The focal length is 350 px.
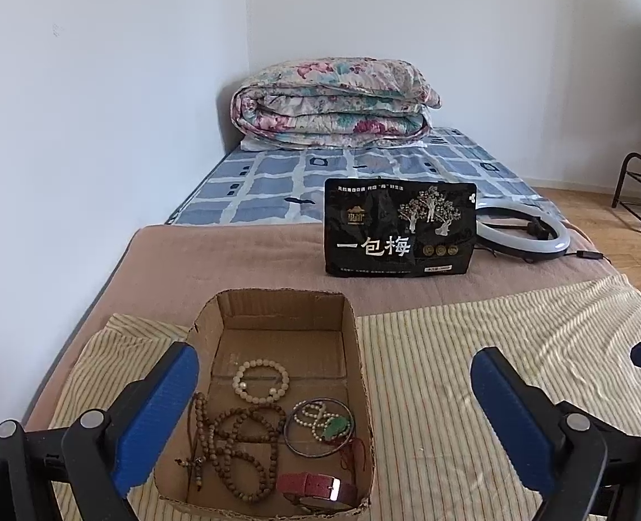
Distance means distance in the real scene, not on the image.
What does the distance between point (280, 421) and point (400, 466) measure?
12.6 cm

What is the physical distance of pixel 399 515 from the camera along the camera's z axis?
0.778 feet

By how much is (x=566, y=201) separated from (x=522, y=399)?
6.655ft

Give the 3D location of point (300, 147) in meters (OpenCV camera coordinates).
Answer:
(-0.071, -0.397, 1.176)

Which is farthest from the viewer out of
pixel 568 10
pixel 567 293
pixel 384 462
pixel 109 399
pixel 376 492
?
pixel 568 10

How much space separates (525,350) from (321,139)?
3.268 feet

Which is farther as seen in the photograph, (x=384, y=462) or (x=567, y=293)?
(x=567, y=293)

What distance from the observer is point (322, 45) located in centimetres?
139.1

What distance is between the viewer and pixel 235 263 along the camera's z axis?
0.57 meters

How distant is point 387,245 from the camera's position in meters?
0.51

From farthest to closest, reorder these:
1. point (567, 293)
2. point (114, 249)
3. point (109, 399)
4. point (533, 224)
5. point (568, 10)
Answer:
point (568, 10)
point (533, 224)
point (114, 249)
point (567, 293)
point (109, 399)

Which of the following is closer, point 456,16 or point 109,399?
point 109,399

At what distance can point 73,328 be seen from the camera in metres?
0.43

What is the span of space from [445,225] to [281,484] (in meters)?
0.42

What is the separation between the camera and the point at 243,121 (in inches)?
43.49

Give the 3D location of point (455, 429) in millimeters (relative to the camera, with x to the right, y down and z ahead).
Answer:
(137, 174, 305)

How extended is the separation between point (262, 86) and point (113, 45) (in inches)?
25.06

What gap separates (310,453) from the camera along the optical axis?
29.2 cm

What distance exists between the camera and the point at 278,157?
1.12 metres

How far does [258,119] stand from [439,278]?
2.877 feet

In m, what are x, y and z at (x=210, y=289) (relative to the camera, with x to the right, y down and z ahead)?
(-0.170, 0.045, 0.516)

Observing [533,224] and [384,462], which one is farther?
[533,224]

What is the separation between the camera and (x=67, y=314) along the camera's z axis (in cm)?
42.2
